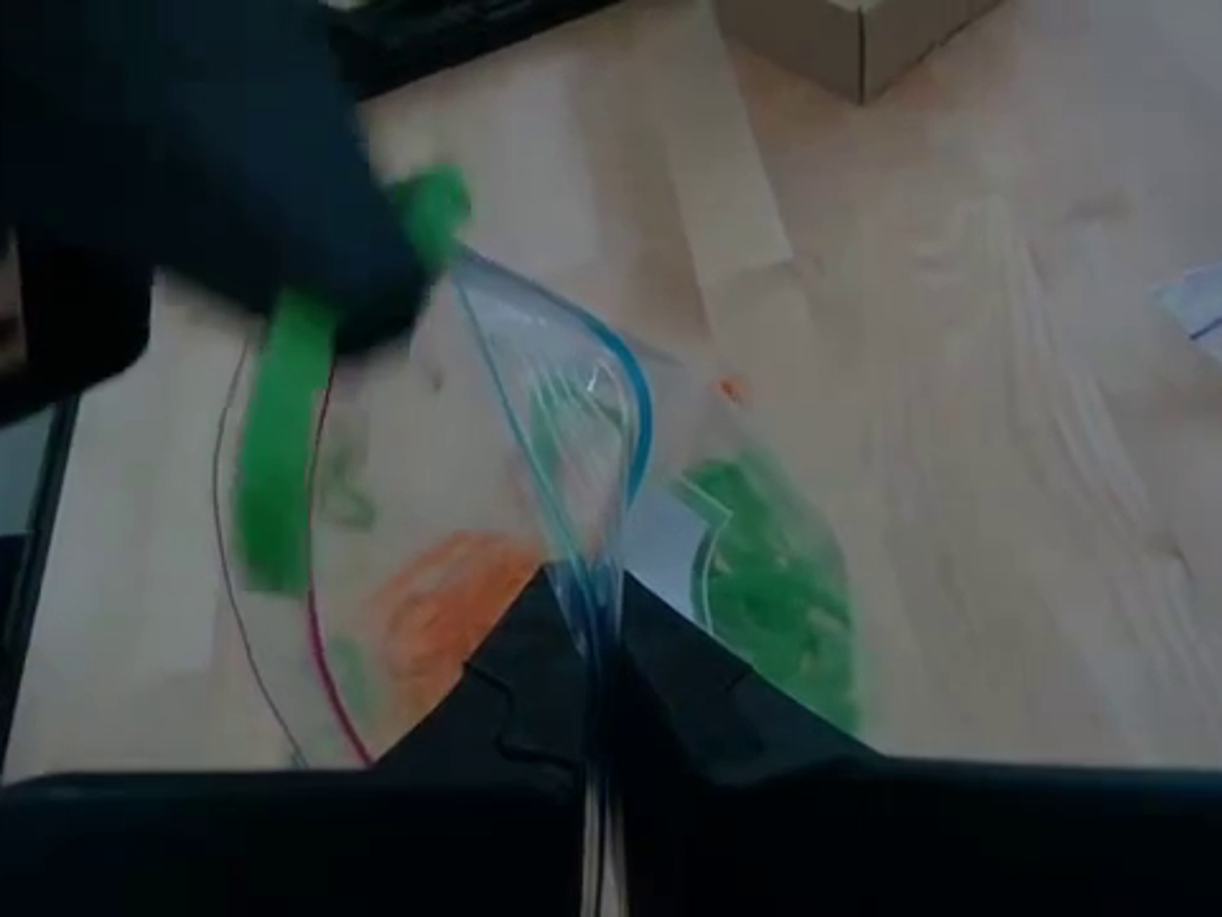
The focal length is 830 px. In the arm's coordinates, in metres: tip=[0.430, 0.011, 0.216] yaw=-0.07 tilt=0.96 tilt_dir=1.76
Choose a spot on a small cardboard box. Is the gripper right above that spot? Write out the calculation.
Small cardboard box: pixel (851, 42)
Where the gripper would land: (743, 824)
Error right in the image ≈ 0.101 m
Error up in the image ≈ 0.316 m
Image right, in the arm's axes = (cos(yaw), sin(yaw)) = (cos(-0.07), sin(-0.07)) = (0.998, -0.070)
Image up, in the arm's axes = (-sin(yaw), cos(yaw)) = (0.070, 0.998)
Move = error right × image right + error up × image up = 0.101 × (0.998, -0.070) + 0.316 × (0.070, 0.998) = (0.123, 0.308) m
Target = tip + move = (0.430, 0.011) + (0.123, 0.308) = (0.553, 0.319) m
Length of the move = √(0.123² + 0.308²) = 0.332 m
Lined up (within 0.02 m)? 0.332 ≥ 0.02, so no
